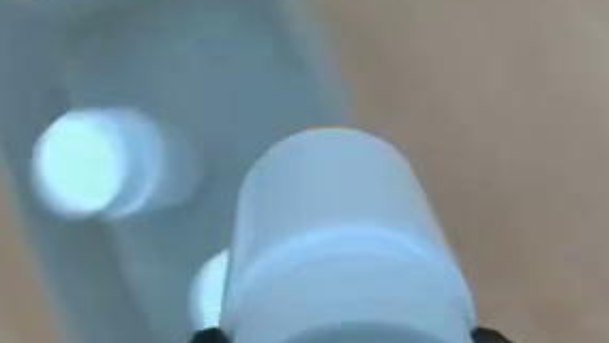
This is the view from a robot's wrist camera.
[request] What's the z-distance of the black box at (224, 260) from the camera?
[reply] I can't tell, because I don't see any black box.
[request] Give the depth of the bottle at (348, 333) relative to the camera.
[reply] 86 millimeters
